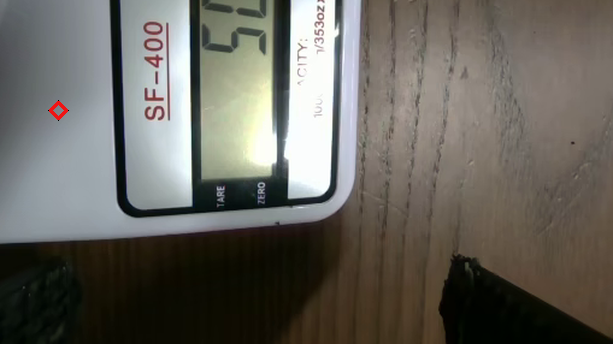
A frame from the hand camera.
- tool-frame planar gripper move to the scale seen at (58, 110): 0.045 metres left; 0.041 metres up
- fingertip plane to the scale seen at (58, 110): 0.010 metres
